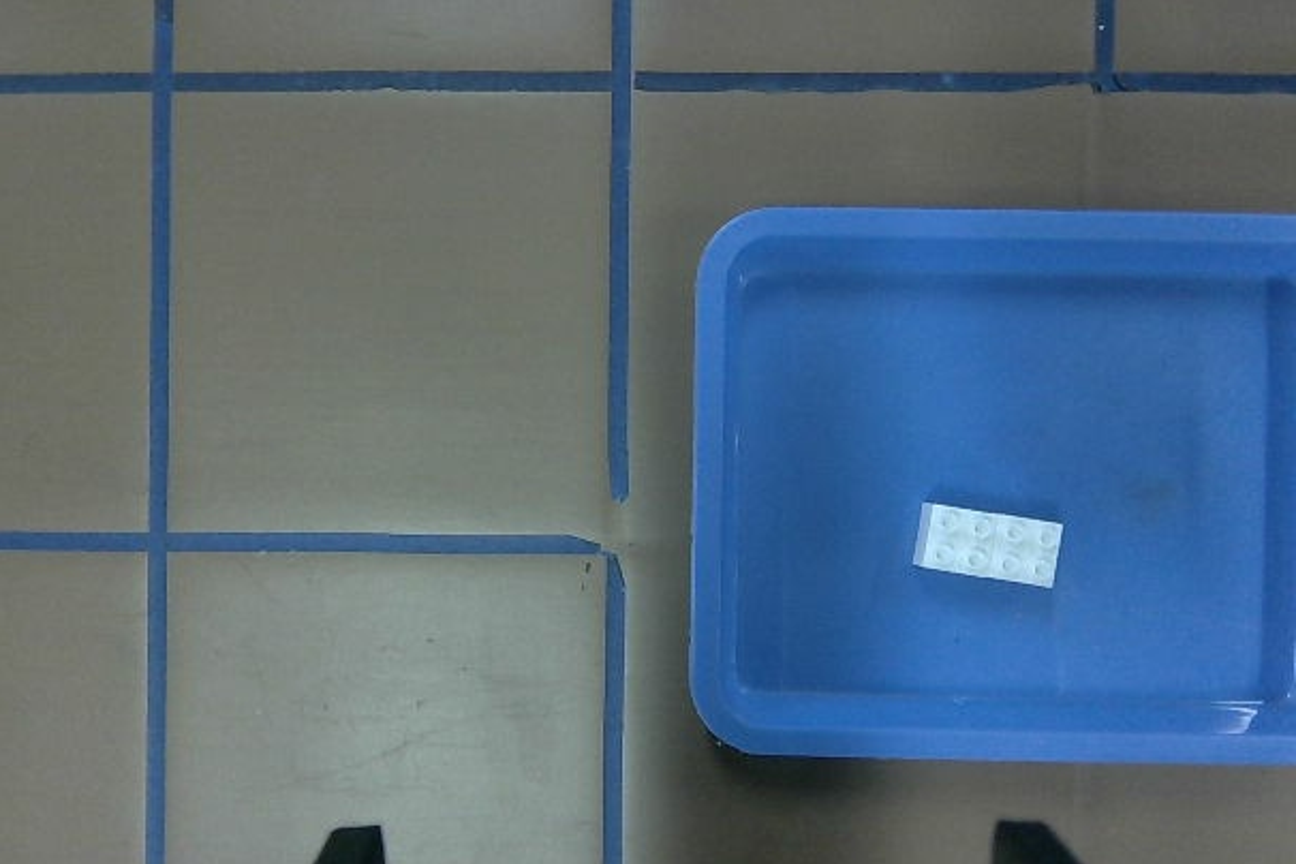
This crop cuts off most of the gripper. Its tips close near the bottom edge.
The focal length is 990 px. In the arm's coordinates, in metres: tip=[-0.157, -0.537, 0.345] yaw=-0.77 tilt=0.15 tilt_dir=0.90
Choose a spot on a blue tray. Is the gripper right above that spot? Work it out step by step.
Blue tray: pixel (1085, 368)
Where the gripper would land: (658, 613)
Error right in the image: about 0.220 m
Error up in the image: about 0.121 m
Image right, in the arm's axes = (cos(yaw), sin(yaw)) = (cos(-0.77), sin(-0.77)) = (0.718, -0.696)
Image up, in the arm's axes = (-sin(yaw), cos(yaw)) = (0.696, 0.718)
Move = error right * image right + error up * image up = 0.220 * (0.718, -0.696) + 0.121 * (0.696, 0.718) = (0.242, -0.066) m
Goal = tip + move = (-0.157, -0.537) + (0.242, -0.066) = (0.085, -0.603) m
Length of the move = sqrt(0.242^2 + (-0.066)^2) = 0.251 m
Lined up (within 0.02 m)? 0.251 >= 0.02, so no
